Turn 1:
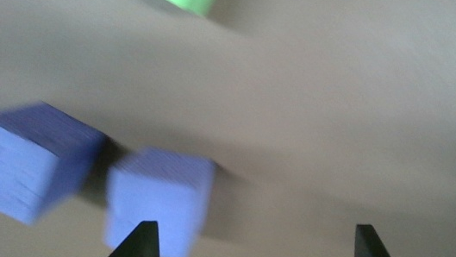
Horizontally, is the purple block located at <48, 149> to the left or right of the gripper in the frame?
Left
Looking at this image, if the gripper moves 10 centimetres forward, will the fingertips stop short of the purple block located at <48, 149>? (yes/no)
No
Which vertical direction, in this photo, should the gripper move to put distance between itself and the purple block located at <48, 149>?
Down
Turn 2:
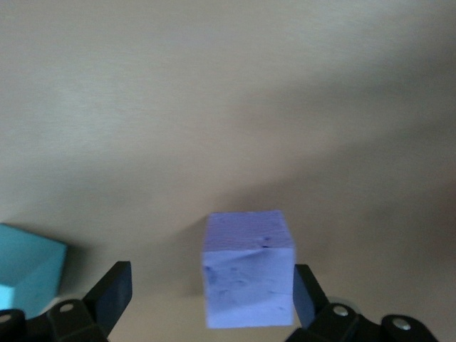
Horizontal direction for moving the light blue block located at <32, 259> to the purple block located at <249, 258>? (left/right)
Right
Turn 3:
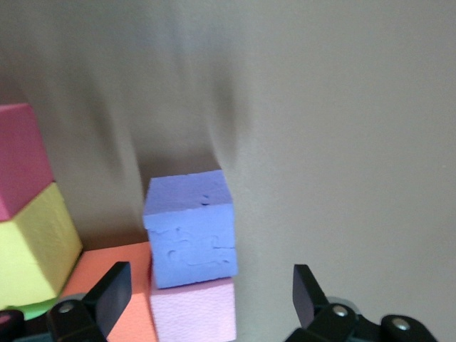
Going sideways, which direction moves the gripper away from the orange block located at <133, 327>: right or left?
Right
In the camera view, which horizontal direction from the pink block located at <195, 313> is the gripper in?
Right
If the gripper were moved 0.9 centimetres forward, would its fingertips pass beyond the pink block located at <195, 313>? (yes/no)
No
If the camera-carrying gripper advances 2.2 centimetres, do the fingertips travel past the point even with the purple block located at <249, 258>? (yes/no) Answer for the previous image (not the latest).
Yes
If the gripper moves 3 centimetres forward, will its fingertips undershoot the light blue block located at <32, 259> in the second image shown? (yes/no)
Yes
